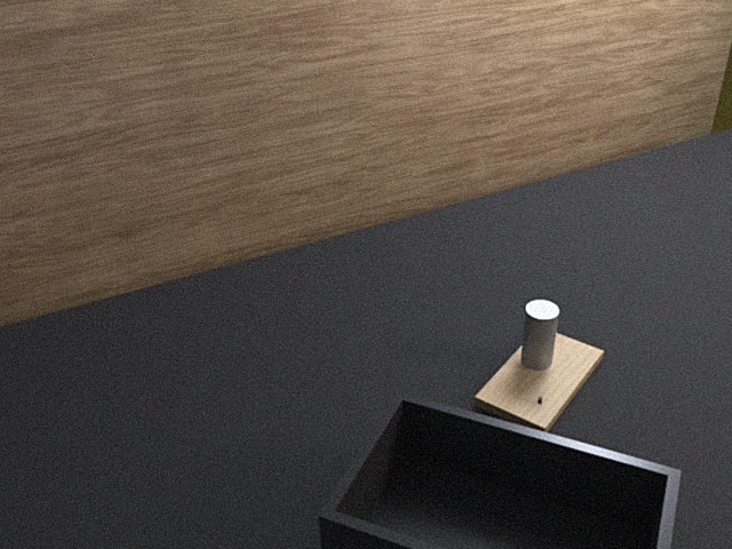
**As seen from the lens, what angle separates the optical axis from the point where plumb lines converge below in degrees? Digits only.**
57

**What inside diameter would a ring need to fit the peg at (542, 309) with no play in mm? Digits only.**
33

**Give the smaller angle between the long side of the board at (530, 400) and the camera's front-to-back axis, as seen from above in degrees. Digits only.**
39

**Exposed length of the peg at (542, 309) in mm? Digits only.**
66

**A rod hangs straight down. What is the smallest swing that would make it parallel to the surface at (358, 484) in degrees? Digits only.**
1

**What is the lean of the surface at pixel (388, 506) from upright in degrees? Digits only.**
90

